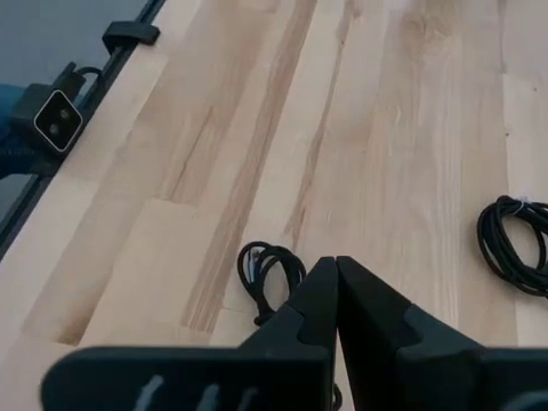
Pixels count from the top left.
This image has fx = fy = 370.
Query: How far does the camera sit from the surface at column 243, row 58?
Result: About 0.419 metres
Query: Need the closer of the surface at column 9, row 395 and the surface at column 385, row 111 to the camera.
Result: The surface at column 9, row 395
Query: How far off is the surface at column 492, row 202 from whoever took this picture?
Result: About 0.330 metres
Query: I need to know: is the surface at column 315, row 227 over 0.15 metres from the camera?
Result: Yes
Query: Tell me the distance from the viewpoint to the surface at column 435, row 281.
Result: About 0.297 metres
